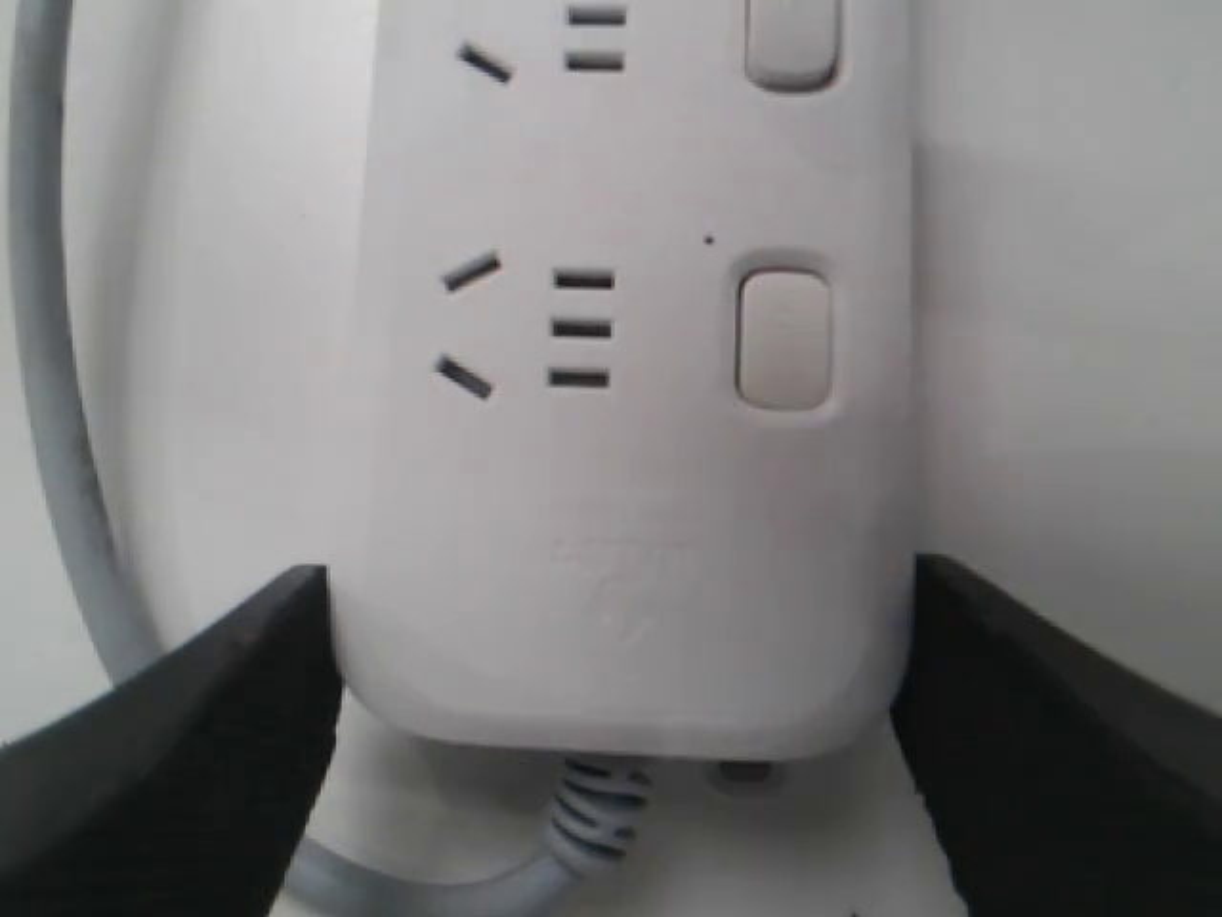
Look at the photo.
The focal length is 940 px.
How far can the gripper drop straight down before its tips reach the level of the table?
~1.6 cm.
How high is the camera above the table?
~13.9 cm.
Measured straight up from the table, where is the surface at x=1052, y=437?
~0.0 cm.
